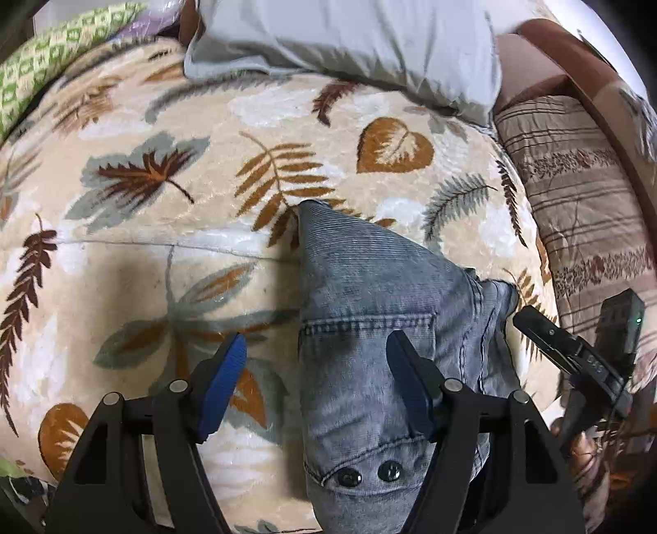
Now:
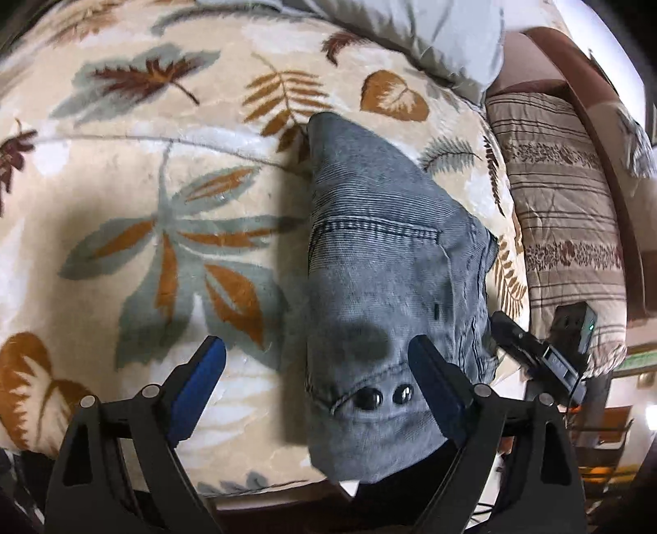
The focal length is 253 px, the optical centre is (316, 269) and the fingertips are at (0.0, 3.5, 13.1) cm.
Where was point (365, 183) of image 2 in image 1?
[344, 283]
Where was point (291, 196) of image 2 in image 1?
[285, 288]
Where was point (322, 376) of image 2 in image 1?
[310, 456]
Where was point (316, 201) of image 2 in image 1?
[301, 304]
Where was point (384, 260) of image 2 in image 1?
[367, 356]
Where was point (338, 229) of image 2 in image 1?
[316, 333]
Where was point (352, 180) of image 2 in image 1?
[329, 283]
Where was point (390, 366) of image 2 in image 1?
[368, 449]
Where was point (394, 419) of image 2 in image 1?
[386, 495]
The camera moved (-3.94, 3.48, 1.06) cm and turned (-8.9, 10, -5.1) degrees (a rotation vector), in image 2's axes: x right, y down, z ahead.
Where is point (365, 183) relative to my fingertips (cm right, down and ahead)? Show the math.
Match in image 1: (344, 283)
Lens distortion: small
Corrected for the turn = (344, 283) rotated by (8.9, -10, 5.1) degrees = (300, 244)
Disparity in x = 300 − 365 = -65 px
Pixels from centre = 300 − 316 = -16 px
Depth = (focal length × move right − pixels from centre × move ahead) / disparity = (253 × (-3.94) − (-16) × 1.06) / (-65) = (-996.82 − (-16.96)) / (-65) = -979.86 / (-65) = 15.1 cm
Right of the camera ≈ 3.1 cm
Down from the camera ≈ -5.4 cm
Offset = (right, down, depth) − fingertips = (3.1, -5.4, 15.1) − (0.0, 3.5, 13.1) = (3.1, -8.9, 2.0) cm
Between the fingers? no
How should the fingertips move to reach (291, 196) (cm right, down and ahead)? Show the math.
Match in image 1: (285, 288)
Lens distortion: small
Corrected for the turn = (285, 288) rotated by (8.9, -10, 5.1) degrees = (239, 244)
Disparity in x = 239 − 291 = -52 px
Pixels from centre = 239 − 316 = -77 px
Depth = (focal length × move right − pixels from centre × move ahead) / disparity = (253 × (-3.94) − (-77) × 1.06) / (-52) = (-996.82 − (-81.62)) / (-52) = -915.2 / (-52) = 17.6 cm
Right of the camera = (x − centre x) × depth / focal length = (291 − 316) × 17.6 / 253 = -1.7 cm
Down from the camera = (y − centre y) × depth / focal length = (196 − 269) × 17.6 / 253 = -5.1 cm
Offset = (right, down, depth) − fingertips = (-1.7, -5.1, 17.6) − (0.0, 3.5, 13.1) = (-1.7, -8.6, 4.5) cm
Between the fingers? no
